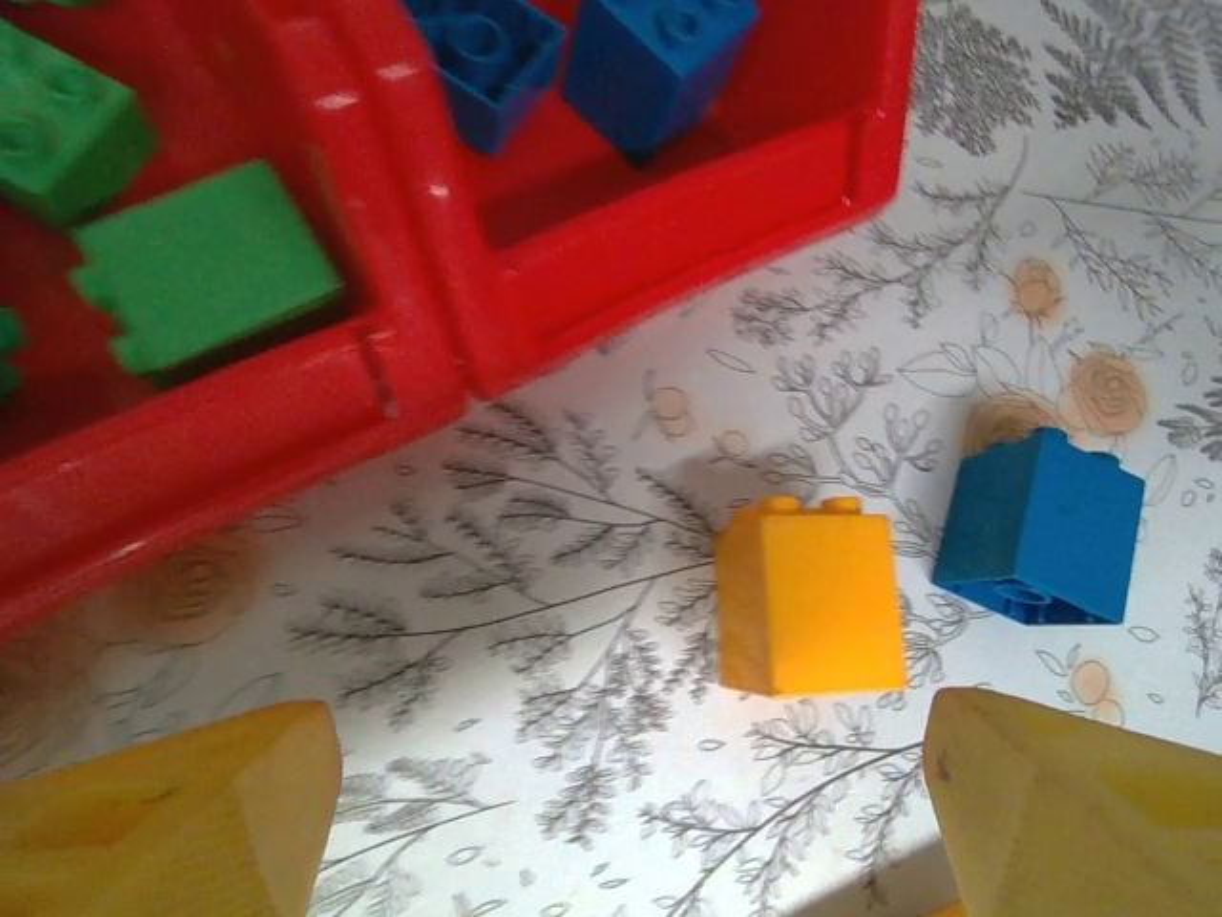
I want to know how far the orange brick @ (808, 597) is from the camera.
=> 159 millimeters
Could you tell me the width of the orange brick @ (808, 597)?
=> 43 millimeters
